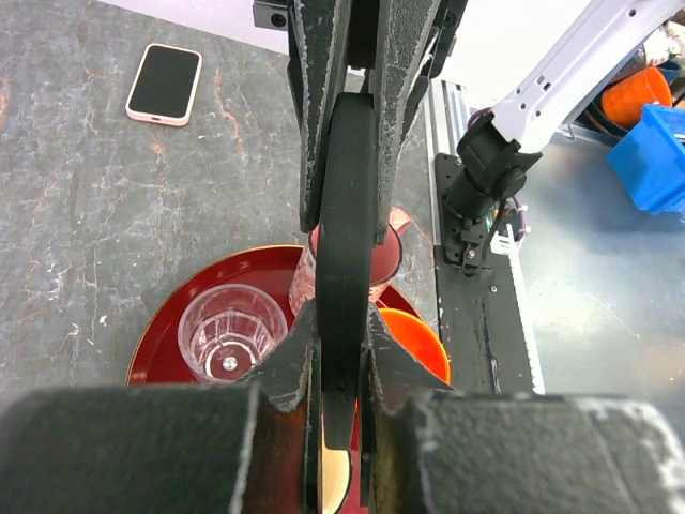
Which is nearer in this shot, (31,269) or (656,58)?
(31,269)

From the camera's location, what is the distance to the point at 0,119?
47.9cm

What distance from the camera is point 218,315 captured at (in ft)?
1.201

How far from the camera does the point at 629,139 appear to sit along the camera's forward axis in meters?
0.742

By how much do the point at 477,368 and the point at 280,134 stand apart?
40.3 centimetres

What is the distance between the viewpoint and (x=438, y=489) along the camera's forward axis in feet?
0.118

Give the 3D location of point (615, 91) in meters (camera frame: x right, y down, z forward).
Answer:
(0.506, -0.316, 0.787)

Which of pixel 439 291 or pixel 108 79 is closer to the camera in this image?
pixel 439 291

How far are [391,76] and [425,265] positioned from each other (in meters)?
0.436

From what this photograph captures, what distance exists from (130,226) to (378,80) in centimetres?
41.8

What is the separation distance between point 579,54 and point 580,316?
336 millimetres

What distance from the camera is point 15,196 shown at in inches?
17.14

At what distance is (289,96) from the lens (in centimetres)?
63.7

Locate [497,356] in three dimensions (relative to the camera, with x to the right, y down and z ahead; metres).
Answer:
(0.175, 0.115, 0.492)

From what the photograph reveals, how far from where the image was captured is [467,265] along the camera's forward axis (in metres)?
0.546

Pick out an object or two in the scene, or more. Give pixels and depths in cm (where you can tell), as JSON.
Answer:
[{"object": "phone", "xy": [164, 84], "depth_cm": 56.7}, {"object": "glass", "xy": [230, 332]}, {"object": "bin", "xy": [653, 150], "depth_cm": 69.7}]

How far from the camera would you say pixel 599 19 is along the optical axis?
376 millimetres

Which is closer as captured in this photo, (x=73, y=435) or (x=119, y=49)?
(x=73, y=435)
